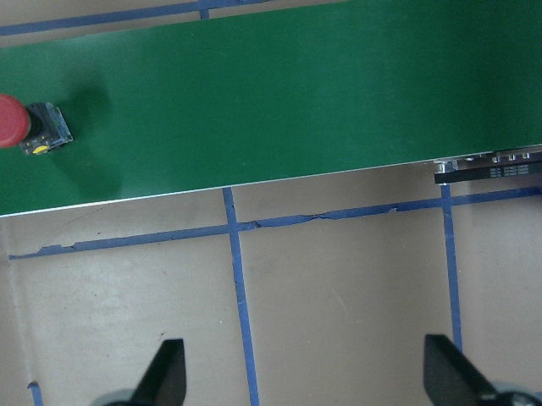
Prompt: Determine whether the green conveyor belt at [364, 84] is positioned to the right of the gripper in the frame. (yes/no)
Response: Yes.

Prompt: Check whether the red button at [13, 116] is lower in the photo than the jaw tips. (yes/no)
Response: No.

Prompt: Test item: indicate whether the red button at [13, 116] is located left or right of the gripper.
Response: Confirmed: left.

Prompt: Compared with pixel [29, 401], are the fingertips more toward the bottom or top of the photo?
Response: The fingertips are closer to the top edge than pixel [29, 401].

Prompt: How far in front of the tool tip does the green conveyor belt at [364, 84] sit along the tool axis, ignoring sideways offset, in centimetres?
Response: I'd say 20.8 centimetres.

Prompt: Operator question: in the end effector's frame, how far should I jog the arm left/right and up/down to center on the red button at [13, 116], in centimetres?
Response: It's 21.2 centimetres left and 10.8 centimetres up in the gripper's frame.

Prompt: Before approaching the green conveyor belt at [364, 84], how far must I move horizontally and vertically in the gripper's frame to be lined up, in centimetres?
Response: Shift 6.9 centimetres right and 14.2 centimetres up.

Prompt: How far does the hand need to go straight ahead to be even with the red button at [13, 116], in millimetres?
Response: Roughly 154 millimetres ahead of the tips.

